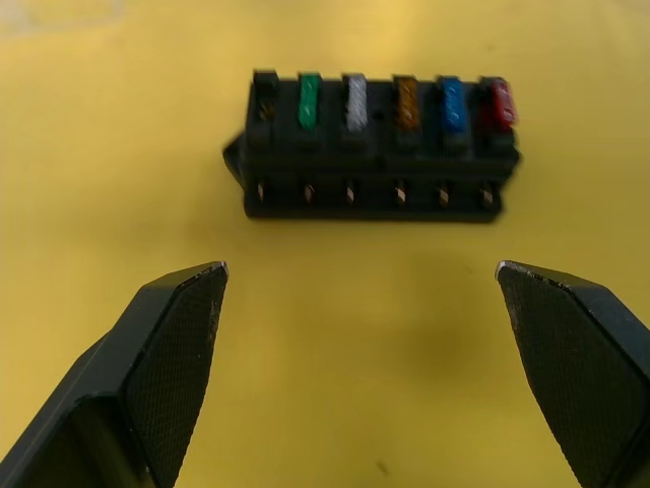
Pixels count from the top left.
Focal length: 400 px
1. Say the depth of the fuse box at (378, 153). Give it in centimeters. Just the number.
12.7
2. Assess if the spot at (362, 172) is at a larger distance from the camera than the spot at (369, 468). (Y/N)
Y
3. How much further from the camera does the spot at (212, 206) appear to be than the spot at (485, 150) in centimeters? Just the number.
2.0
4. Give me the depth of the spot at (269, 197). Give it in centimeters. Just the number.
14.0
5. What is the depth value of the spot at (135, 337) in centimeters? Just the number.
6.3
